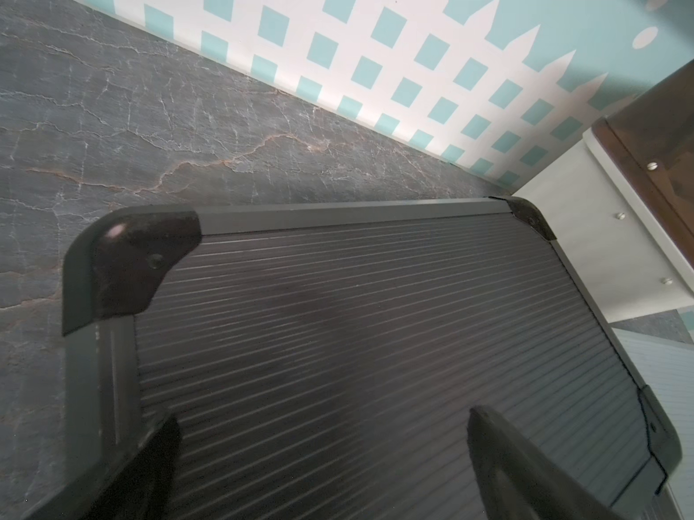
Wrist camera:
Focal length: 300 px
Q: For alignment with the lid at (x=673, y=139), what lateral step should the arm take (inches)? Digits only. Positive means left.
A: -12
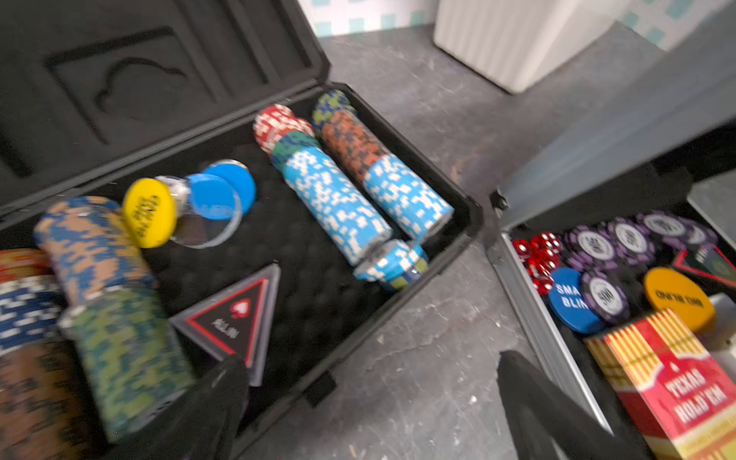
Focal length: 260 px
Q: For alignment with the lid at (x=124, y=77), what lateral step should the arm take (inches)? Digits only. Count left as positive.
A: +8
